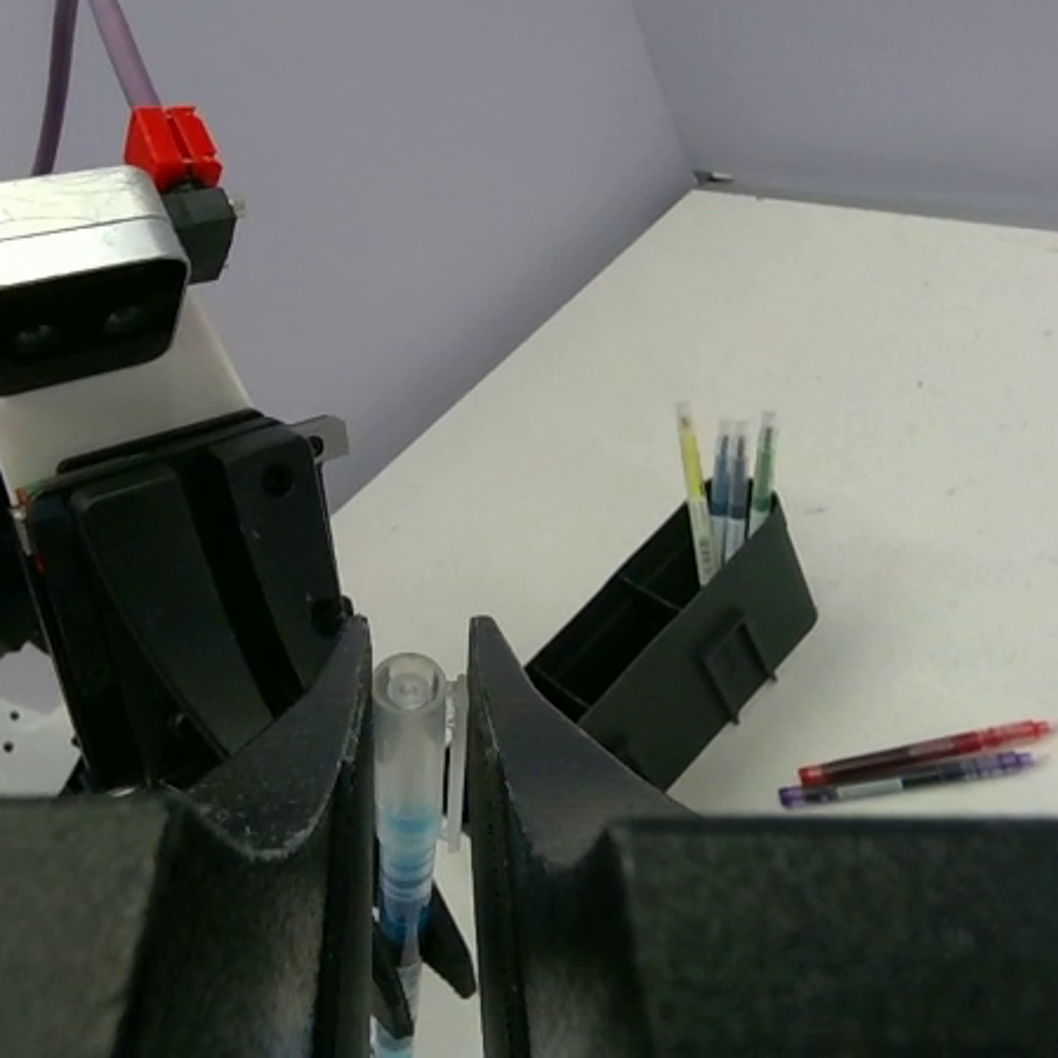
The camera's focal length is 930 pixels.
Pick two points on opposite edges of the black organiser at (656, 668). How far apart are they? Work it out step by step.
True size ≈ 10.5 cm
Edges: (625, 563), (756, 689)
Size in the image = √((756 − 625)² + (689 − 563)²) = 182 px
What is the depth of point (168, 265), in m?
0.177
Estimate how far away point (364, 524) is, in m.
0.823
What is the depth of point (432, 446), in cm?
85.5
